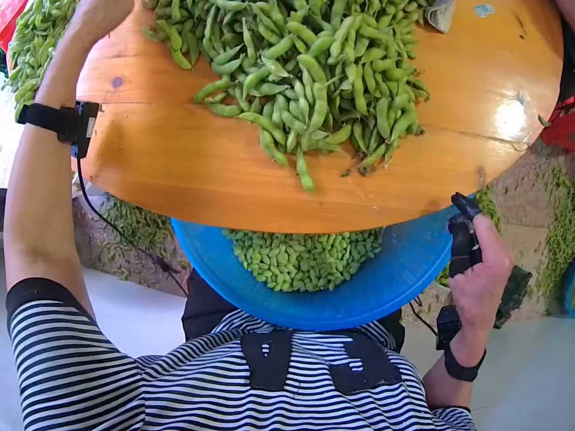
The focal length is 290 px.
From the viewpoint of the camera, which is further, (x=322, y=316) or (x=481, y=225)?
(x=322, y=316)

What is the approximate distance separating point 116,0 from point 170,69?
11.4 cm

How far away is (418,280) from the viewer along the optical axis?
14.08 inches

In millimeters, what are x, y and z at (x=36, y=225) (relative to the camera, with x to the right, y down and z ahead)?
(-230, 19, 198)

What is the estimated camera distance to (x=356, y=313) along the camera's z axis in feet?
1.220

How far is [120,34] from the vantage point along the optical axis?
12.01 inches

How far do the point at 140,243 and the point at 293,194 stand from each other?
987mm

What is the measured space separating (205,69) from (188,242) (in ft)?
0.751

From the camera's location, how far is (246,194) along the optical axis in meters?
0.312

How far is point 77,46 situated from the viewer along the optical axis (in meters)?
0.196

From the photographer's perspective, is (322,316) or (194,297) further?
(194,297)

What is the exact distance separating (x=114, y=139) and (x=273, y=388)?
0.338 m

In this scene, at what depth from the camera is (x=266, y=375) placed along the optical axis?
10.18 inches

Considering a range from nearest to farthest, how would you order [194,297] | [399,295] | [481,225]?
[481,225] → [399,295] → [194,297]

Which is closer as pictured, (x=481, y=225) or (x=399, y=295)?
(x=481, y=225)

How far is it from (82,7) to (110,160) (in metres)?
0.193

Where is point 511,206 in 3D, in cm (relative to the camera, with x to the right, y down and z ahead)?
(112.3, 0.5, 114.4)

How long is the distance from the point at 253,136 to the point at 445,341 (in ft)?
1.217

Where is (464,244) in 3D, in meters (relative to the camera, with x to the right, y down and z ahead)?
(0.192, 0.038, 0.275)

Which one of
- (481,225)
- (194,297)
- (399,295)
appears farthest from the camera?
(194,297)

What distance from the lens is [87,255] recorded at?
42.82 inches

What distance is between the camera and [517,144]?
309 mm

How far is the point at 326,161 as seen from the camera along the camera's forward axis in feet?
1.016
